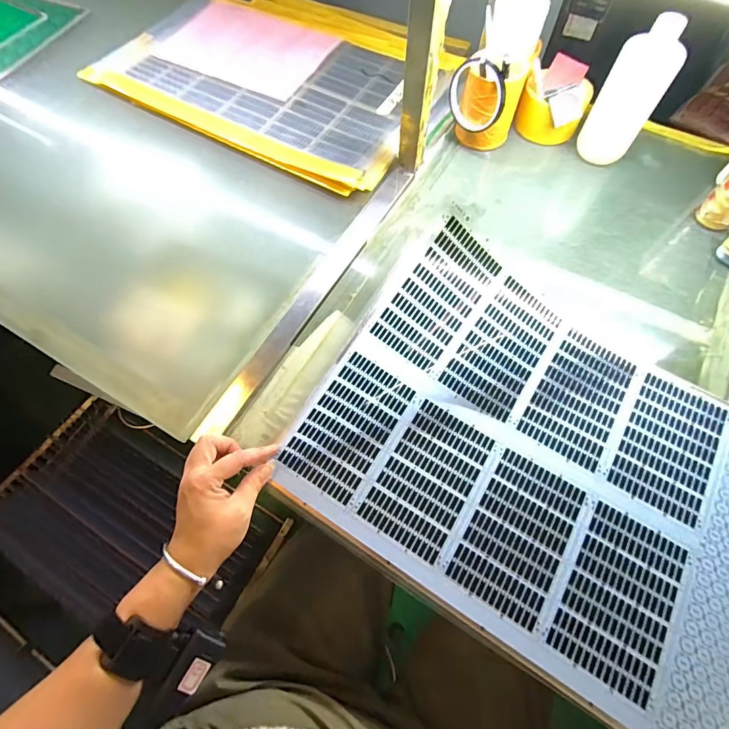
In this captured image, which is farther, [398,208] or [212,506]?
[398,208]

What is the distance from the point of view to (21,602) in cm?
87.4

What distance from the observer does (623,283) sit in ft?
1.69

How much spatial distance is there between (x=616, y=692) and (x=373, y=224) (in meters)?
0.57

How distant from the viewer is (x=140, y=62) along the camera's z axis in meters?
0.70

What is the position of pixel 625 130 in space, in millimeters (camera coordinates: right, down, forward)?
(359, -322, 543)

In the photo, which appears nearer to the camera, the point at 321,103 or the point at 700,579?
the point at 700,579

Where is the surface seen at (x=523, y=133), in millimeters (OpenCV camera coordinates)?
(247, -358, 613)

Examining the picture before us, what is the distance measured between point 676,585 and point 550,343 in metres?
0.26

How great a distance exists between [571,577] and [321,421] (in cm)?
28.7

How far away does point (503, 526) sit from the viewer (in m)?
0.40

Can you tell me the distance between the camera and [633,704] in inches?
13.29

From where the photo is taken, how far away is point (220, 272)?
55.1 centimetres

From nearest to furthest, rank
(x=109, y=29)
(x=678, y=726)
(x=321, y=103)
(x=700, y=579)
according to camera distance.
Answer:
(x=678, y=726)
(x=700, y=579)
(x=321, y=103)
(x=109, y=29)

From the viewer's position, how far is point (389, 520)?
1.314 feet

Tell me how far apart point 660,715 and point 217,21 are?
115.9cm

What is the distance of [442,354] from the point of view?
0.44 metres

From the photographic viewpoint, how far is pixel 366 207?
57.2 cm

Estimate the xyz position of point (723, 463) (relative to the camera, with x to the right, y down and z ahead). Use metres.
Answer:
(0.379, 0.105, 0.417)

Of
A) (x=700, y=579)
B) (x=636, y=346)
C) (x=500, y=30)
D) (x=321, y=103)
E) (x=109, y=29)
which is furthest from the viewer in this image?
(x=109, y=29)

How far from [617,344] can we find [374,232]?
0.34 metres

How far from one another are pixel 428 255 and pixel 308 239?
218mm

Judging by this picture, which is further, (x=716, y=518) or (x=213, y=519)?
(x=716, y=518)
